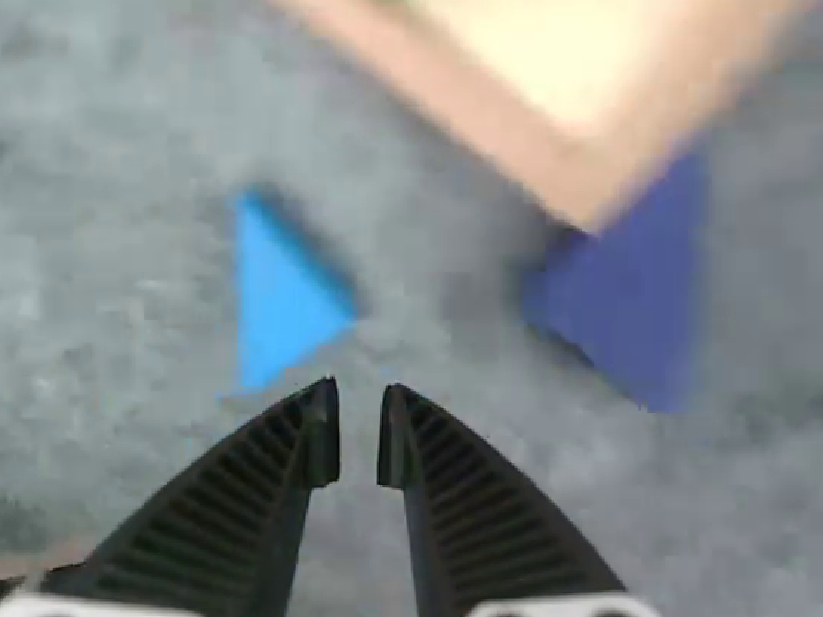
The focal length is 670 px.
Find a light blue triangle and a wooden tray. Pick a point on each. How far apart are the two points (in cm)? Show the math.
Light blue triangle: at (280, 298), depth ≈ 13.9 cm
Wooden tray: at (499, 119), depth ≈ 12.4 cm
Difference in the image plane ≈ 5.4 cm
Depth difference = 13.9 − 12.4 = 1.5 cm
Total distance = √(difference in the image plane² + depth difference²) = √(5.4² + 1.5²) = 5.6 cm
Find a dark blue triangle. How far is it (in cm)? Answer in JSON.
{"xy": [632, 304], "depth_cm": 14.3}
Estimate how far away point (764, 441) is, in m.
0.16
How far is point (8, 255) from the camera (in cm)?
14.8
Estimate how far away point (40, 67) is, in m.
0.13
